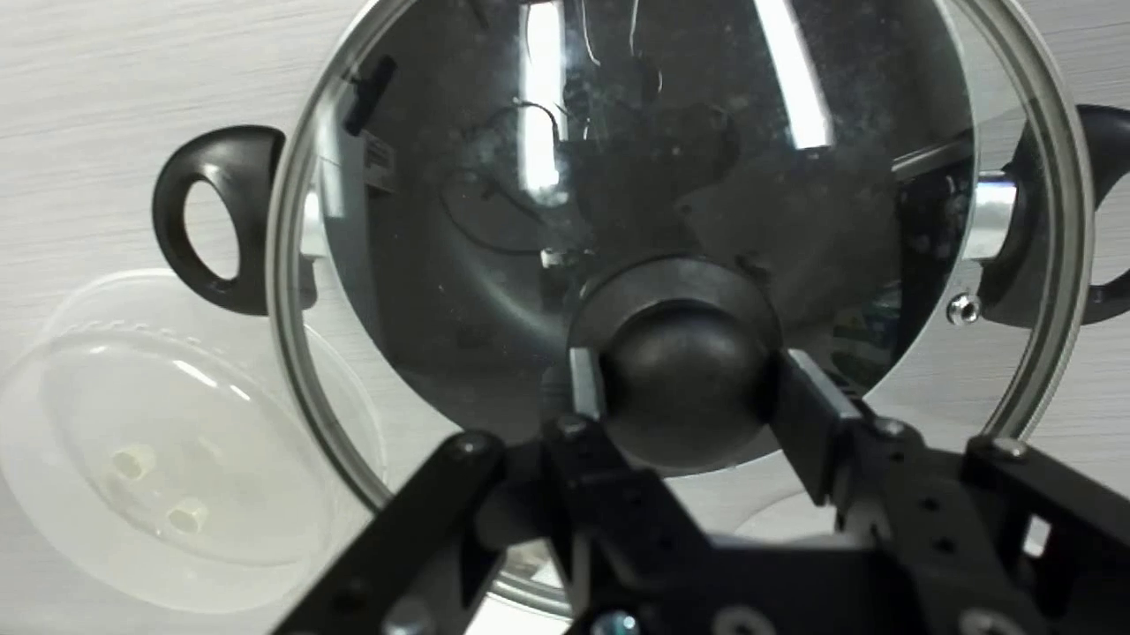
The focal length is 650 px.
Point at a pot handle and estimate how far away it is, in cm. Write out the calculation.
Location: (229, 160)
Opposite edges: (205, 299), (222, 129)
Span in the image = √((222 - 205)² + (299 - 129)²) = 171 px
Actual span ≈ 7.3 cm
Distance from the camera = focal length × actual span / span in the image = 650 × 7.3 / 171 = 27.7 cm
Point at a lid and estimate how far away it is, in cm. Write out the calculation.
Location: (551, 146)
Opposite edges: (269, 269), (1088, 269)
Span in the image = 1088 - 269 = 819 px
Actual span ≈ 25.8 cm
Distance from the camera = focal length × actual span / span in the image = 650 × 25.8 / 819 = 20.5 cm
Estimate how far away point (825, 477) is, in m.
0.138
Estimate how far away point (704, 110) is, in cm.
19.9
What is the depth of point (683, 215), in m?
0.209
